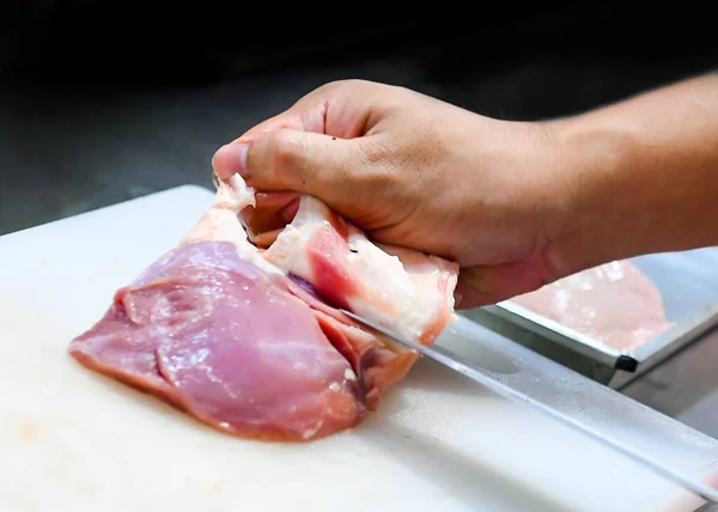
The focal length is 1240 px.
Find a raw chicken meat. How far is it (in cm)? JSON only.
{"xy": [271, 323], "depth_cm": 49.6}
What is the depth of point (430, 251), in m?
0.55
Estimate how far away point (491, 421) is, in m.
0.52
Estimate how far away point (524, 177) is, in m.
0.54
